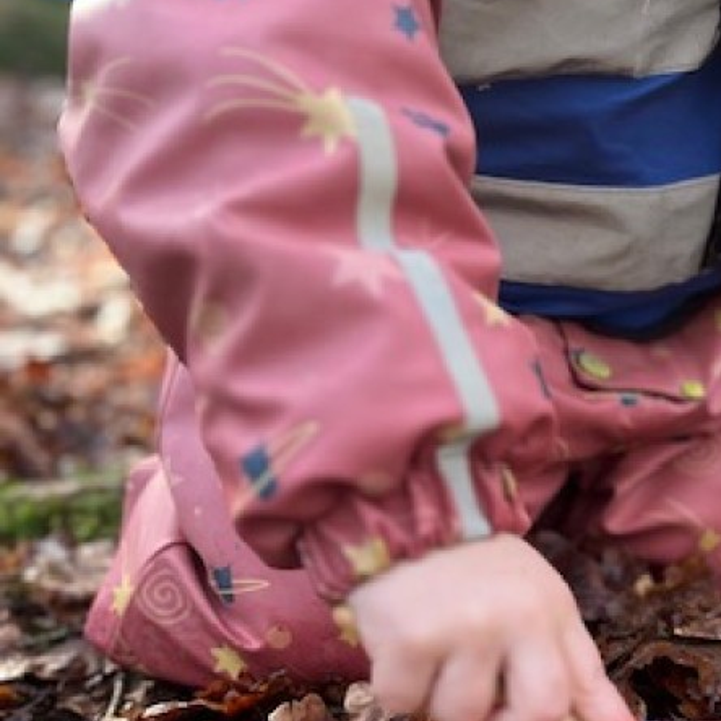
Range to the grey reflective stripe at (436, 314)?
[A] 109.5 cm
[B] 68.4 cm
B
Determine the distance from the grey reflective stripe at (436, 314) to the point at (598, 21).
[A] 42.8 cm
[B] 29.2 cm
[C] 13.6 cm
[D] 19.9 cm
D
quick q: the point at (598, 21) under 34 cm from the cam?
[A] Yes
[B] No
B
